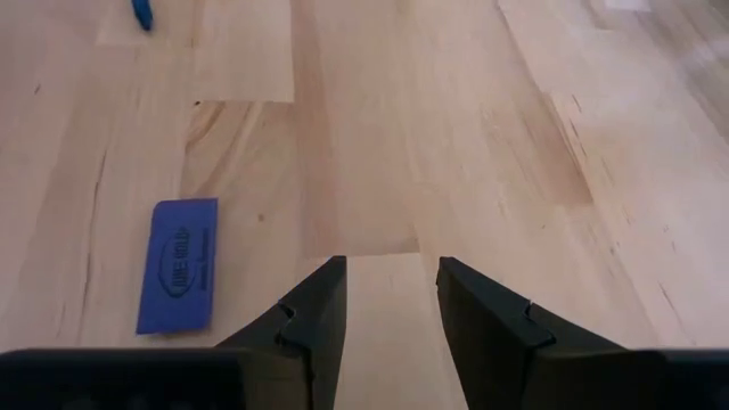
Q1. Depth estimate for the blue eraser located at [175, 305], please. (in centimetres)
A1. 11.8 cm

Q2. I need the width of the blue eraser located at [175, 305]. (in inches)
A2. 0.8 in

